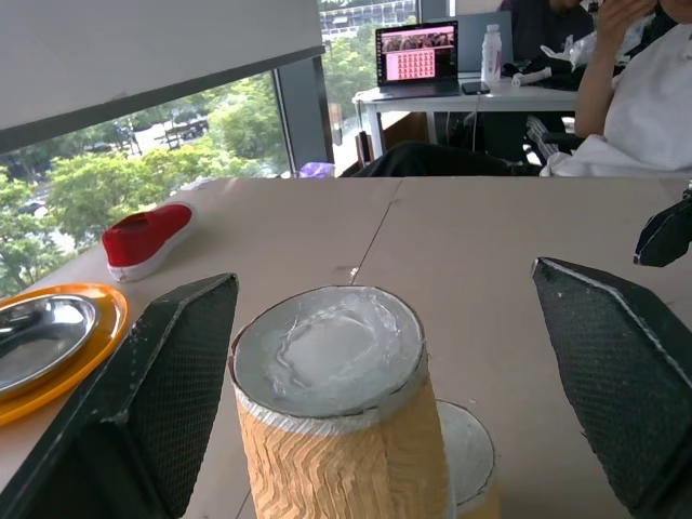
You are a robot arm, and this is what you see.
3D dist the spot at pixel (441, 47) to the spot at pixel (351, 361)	161.7 centimeters
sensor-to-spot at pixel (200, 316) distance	8.1 centimeters
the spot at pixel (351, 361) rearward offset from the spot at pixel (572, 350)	2.0 centimeters
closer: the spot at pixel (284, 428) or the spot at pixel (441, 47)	The spot at pixel (284, 428)
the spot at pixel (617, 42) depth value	87.6 centimeters
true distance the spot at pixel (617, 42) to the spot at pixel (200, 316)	109.4 centimeters
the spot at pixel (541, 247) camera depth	44.2 centimeters
